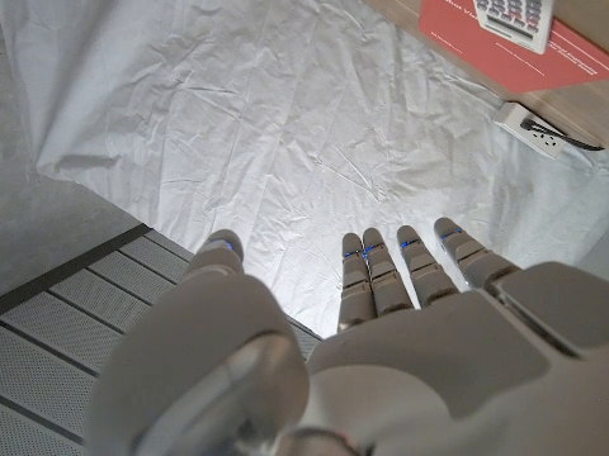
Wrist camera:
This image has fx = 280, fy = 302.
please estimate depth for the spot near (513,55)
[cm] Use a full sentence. From where the picture was taken, the spot near (513,55) is about 26.3 cm away.
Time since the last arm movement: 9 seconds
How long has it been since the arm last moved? It has been 9 seconds since the arm last moved.
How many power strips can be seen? One
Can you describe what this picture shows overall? A grey robot hand reaches over a wrinkled white sheet, with grey slatted panels at the lower left. Along the upper right are a flat red item with white print, a white object with buttons and a white electrical outlet block with a dark cord.
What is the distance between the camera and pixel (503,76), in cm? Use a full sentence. The distance from the camera to pixel (503,76) comes out to 33.6 cm.
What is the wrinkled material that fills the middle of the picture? A white sheet
